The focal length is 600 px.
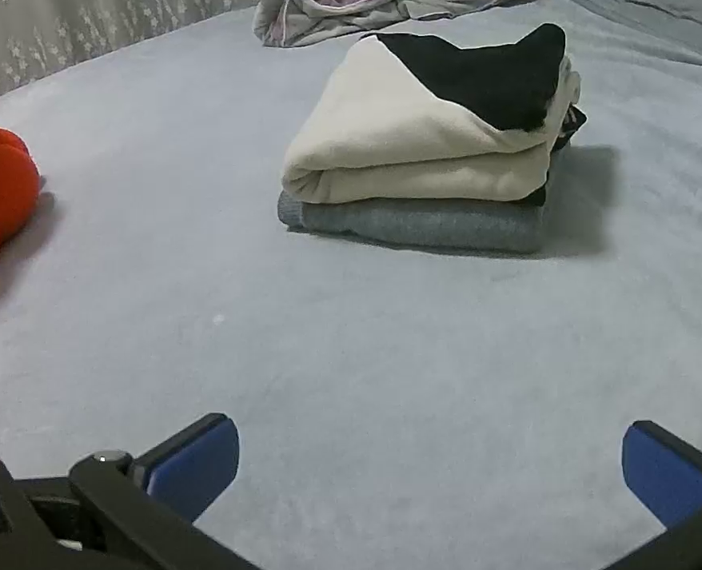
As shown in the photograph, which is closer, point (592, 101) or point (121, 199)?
point (592, 101)

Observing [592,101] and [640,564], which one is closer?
[640,564]

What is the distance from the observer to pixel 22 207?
56.3 centimetres

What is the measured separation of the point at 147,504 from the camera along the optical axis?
7.7 centimetres

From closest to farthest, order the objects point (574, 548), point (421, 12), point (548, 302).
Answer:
1. point (574, 548)
2. point (548, 302)
3. point (421, 12)

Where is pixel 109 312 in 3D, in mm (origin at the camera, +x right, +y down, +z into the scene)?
(-177, 20, 411)

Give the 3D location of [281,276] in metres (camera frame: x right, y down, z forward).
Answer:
(-0.046, -0.006, 0.399)

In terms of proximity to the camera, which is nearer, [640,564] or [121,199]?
[640,564]

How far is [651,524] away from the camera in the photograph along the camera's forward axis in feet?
0.668

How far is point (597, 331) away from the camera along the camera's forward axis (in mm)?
295

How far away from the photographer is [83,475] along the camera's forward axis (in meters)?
0.083

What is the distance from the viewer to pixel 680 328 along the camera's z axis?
27.9 cm

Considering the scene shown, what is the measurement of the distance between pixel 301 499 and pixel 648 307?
0.679ft

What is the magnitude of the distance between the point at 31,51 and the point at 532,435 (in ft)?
7.975

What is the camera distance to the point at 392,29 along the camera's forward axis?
0.837 metres

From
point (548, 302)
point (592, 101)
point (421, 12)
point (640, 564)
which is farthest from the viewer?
point (421, 12)

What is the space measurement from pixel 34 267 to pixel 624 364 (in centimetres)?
48.8

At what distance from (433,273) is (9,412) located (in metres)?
0.297

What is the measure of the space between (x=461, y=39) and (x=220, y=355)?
22.85 inches

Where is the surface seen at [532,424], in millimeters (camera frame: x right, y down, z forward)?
(82, 65, 261)

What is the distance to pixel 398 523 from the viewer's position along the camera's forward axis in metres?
0.238

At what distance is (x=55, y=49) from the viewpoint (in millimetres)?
2022

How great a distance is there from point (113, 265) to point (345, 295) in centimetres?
21.6
